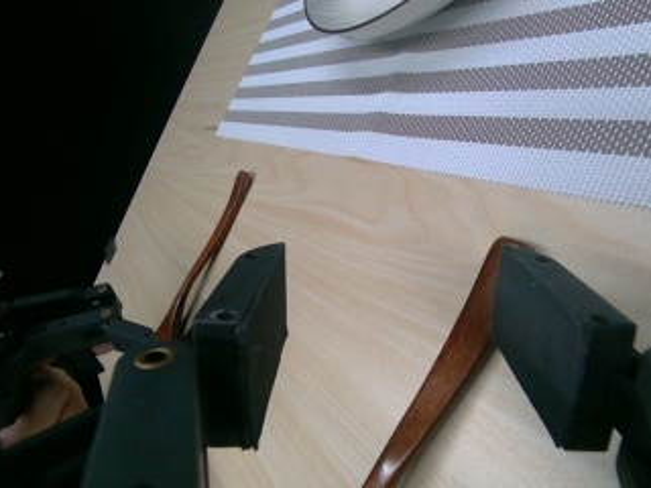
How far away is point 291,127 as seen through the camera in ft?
0.981

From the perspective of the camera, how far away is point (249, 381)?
0.242ft

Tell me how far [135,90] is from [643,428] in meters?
0.653

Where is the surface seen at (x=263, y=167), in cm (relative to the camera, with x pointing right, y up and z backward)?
(-4.3, 5.4, -31.3)

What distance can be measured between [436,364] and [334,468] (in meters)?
0.065

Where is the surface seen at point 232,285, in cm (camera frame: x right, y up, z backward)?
(-1.7, -0.8, -8.4)

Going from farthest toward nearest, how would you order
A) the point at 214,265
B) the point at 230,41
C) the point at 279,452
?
the point at 230,41, the point at 214,265, the point at 279,452

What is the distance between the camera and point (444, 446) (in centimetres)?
14.0

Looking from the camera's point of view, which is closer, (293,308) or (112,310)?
(293,308)

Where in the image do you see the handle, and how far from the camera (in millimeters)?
(456, 356), 139 millimeters

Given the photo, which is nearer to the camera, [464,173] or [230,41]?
[464,173]

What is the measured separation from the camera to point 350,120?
0.806 ft

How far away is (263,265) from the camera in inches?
3.71

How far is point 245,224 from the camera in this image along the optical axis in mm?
303

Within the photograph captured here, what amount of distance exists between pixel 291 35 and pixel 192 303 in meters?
0.224

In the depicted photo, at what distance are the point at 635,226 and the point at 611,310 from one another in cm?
6.5

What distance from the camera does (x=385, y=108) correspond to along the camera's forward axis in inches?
8.85

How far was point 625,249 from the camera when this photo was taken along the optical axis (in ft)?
0.386
